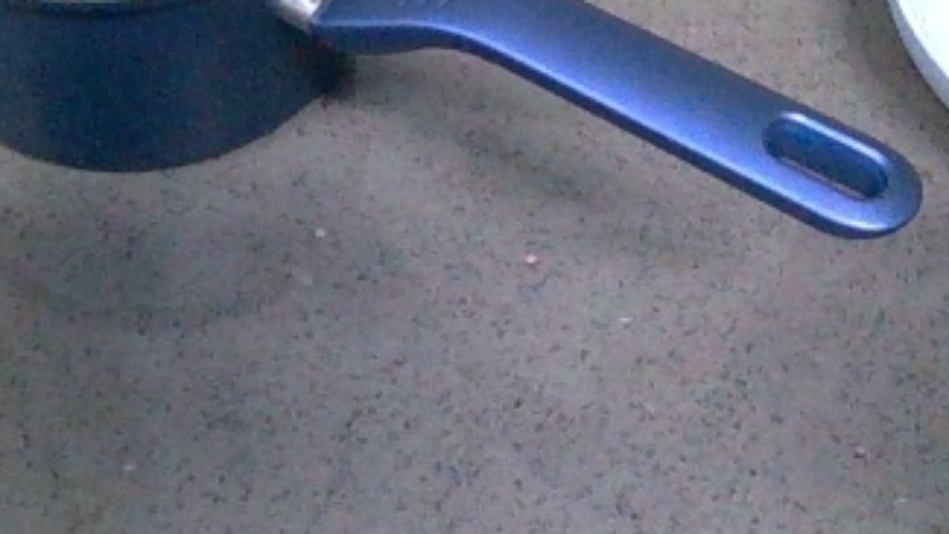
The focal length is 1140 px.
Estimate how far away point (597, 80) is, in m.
0.287
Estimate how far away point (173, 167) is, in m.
0.382
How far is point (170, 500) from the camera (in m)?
0.315
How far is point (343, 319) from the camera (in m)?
0.350
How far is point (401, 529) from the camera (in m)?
0.309
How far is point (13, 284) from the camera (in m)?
0.358
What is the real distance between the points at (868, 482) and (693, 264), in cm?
8.1
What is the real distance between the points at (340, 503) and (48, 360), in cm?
9.7
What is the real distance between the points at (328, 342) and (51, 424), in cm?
8.5
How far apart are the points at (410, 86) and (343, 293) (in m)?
0.091
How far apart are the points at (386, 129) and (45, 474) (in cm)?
16.4
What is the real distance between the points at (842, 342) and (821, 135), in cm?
10.5
